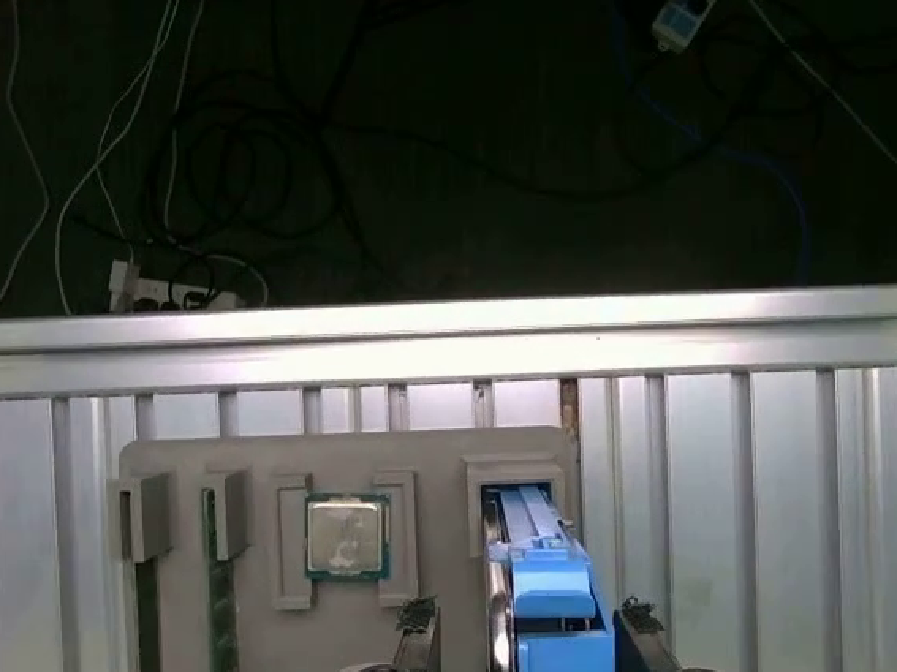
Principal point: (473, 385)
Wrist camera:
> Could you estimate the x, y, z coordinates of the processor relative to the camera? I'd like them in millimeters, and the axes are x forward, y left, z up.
(272, 54, -66)
